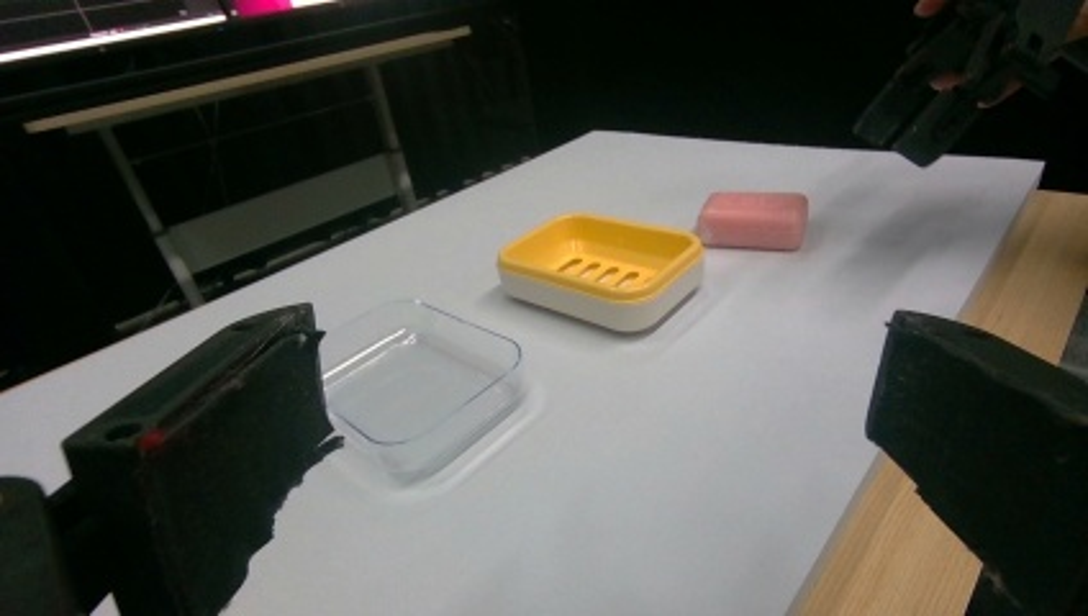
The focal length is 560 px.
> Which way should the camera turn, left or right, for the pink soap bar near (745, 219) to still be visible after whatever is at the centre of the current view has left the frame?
right
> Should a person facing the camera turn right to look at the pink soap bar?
no
